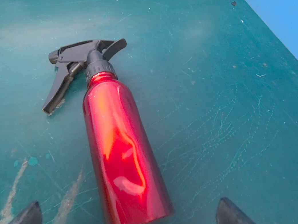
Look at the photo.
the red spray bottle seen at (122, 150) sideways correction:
right: 1 millimetre
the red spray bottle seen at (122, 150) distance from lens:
138 millimetres
